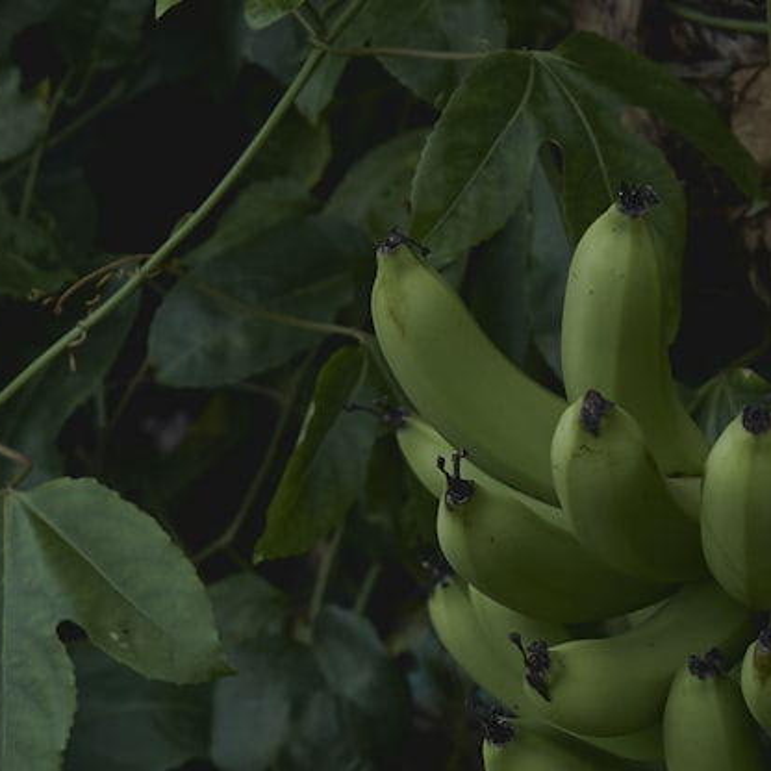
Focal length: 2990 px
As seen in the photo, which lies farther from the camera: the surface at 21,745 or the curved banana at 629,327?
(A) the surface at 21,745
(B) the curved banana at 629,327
A
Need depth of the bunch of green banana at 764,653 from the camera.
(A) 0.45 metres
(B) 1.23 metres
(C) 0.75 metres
B
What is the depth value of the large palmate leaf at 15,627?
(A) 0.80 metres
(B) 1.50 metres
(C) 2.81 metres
B
